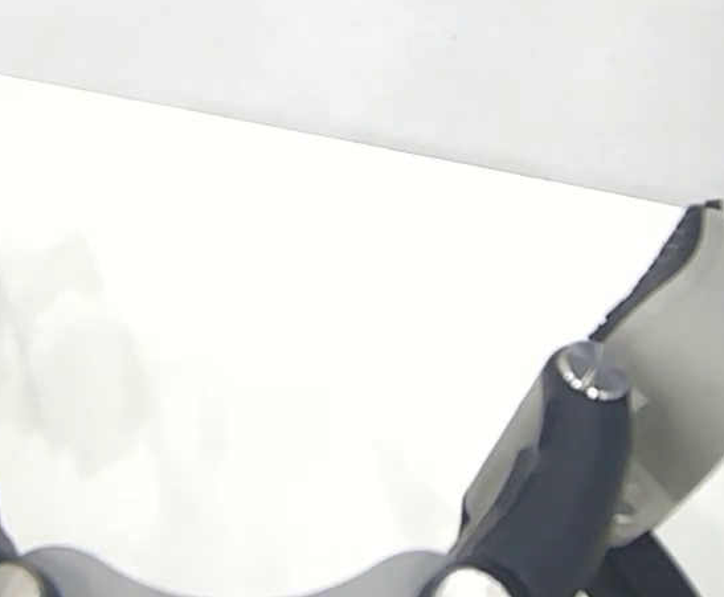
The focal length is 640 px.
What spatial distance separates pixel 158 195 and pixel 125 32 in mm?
1102

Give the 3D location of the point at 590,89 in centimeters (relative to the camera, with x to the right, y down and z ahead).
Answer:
(35.3, -32.4, 97.8)

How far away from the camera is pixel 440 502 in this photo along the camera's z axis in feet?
1.12

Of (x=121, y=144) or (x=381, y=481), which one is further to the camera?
(x=121, y=144)

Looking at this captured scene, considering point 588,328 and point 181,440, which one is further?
point 181,440

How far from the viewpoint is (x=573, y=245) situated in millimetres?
341

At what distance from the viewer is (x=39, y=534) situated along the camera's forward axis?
40.3cm

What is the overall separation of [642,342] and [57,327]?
1.396 feet

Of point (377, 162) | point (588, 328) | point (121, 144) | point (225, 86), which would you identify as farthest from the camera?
point (225, 86)

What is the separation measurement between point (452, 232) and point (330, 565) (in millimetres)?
186

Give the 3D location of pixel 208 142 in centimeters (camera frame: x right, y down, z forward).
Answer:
(-10.8, -10.8, 41.8)

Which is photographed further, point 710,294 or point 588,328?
point 588,328

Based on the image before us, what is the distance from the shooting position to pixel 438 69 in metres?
1.06

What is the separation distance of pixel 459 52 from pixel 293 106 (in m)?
0.31

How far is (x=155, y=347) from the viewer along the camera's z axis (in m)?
0.40

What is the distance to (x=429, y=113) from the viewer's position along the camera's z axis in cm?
104.9

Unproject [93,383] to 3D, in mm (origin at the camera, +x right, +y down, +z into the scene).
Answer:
(-178, 56, 412)

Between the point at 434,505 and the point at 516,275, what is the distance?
122mm

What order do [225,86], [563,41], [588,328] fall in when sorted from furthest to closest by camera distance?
[225,86]
[563,41]
[588,328]

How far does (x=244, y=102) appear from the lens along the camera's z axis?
116.2cm

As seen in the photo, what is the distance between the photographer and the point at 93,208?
17.21 inches

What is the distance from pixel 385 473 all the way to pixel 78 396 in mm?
210

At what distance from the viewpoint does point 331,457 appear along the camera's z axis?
360 millimetres
